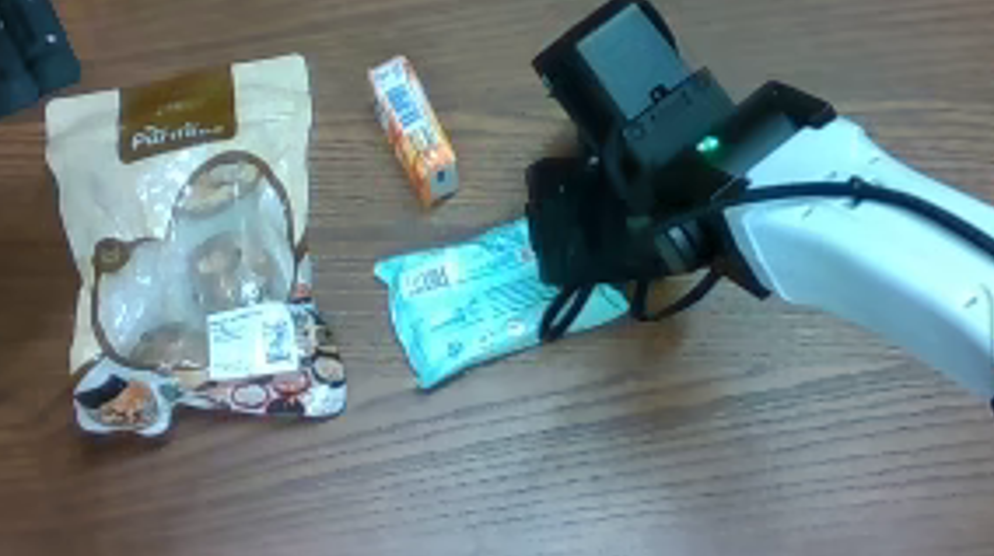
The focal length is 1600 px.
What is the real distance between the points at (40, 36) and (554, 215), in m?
0.268
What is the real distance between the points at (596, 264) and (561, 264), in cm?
1.9
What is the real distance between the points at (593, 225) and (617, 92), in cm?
11.8
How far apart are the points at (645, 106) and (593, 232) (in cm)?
11.9
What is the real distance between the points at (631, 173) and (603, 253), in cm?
6.5
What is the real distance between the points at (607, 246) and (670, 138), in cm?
11.0
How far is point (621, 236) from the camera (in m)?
0.783
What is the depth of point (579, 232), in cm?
82.0
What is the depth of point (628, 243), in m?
0.782
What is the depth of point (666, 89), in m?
0.713
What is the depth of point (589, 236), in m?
0.816
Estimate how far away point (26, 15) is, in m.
0.697
